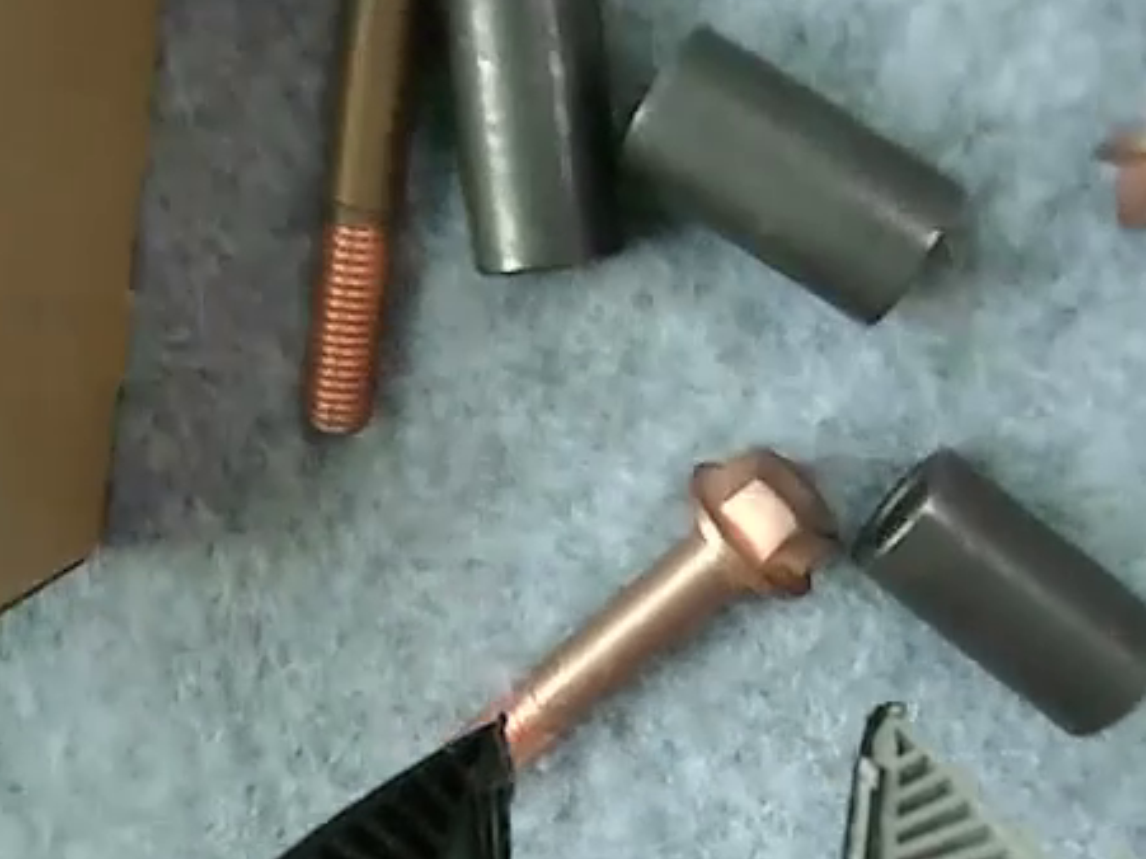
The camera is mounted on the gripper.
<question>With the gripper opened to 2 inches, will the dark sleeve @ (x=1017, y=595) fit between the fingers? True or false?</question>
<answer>True.</answer>
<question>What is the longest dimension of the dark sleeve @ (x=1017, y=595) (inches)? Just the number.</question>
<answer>1.4</answer>
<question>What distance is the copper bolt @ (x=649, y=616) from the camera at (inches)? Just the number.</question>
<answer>5.7</answer>
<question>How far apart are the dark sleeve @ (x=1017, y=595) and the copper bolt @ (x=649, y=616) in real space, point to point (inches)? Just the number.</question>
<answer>1.7</answer>
